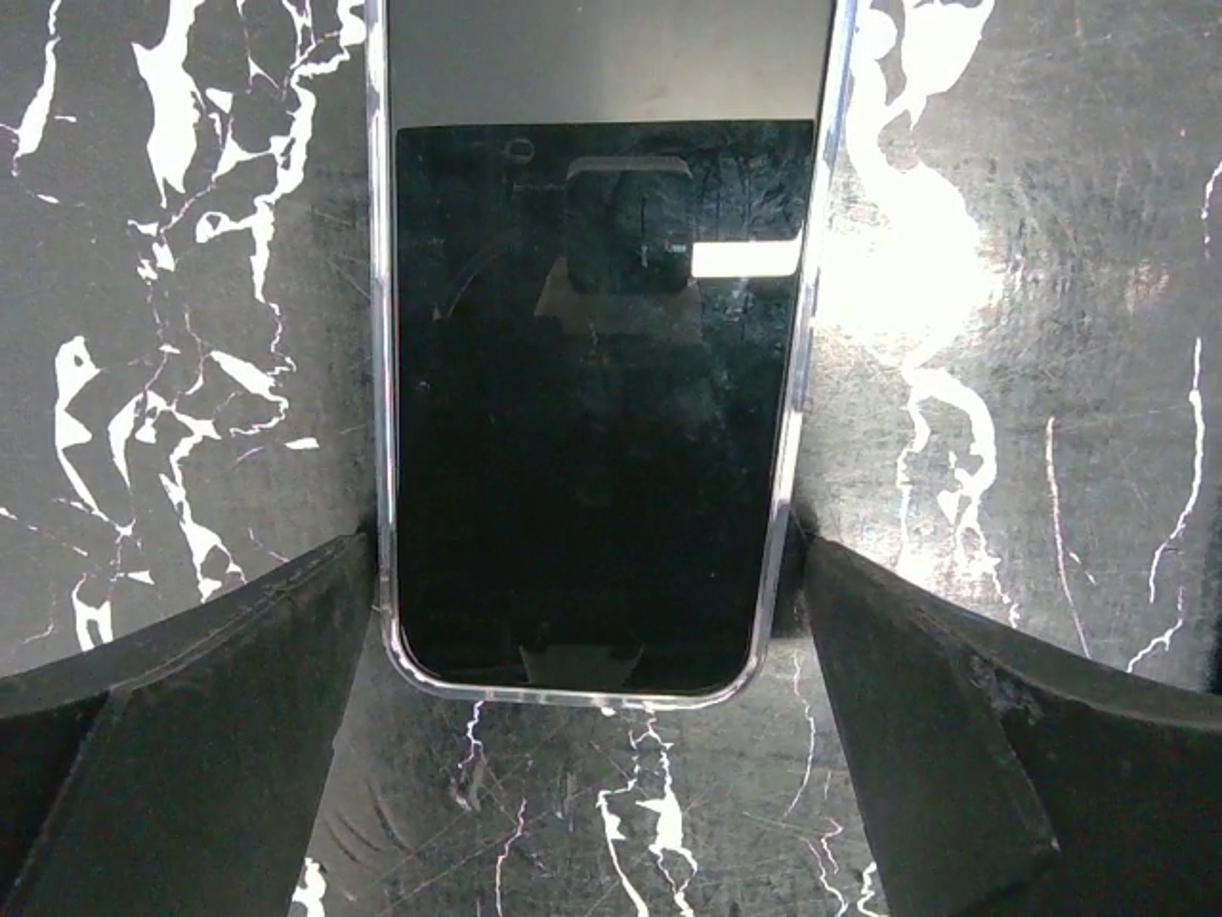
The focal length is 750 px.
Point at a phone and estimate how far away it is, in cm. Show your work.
Location: (600, 176)
Opposite edges: (375, 354), (808, 354)
Size in the image = 808 - 375 = 433 px
True size ≈ 7.6 cm
Distance from the camera = focal length × true size / size in the image = 750 × 7.6 / 433 = 13.2 cm
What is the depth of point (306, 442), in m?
0.143
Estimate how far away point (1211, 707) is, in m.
0.070
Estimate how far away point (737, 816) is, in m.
0.167
